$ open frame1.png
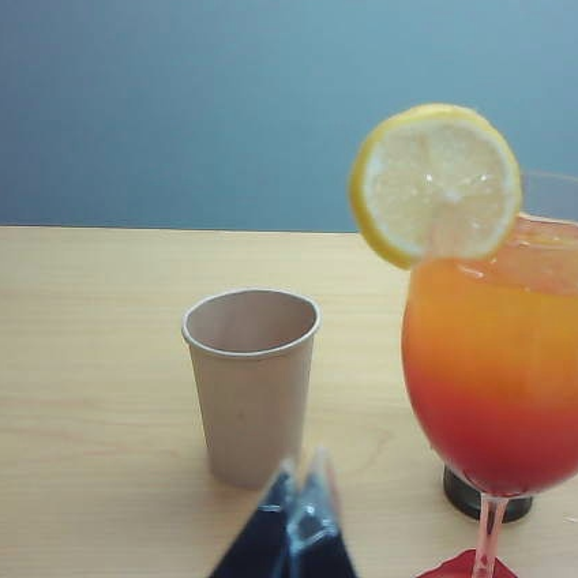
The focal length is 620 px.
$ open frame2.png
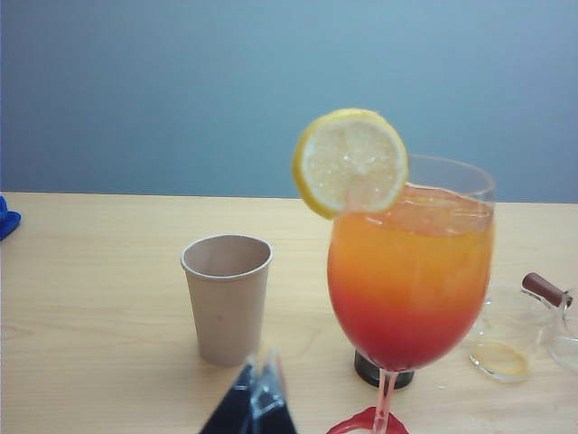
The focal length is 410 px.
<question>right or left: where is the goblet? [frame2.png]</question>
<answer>Right.</answer>
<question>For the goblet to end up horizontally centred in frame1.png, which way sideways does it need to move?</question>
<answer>Left.</answer>
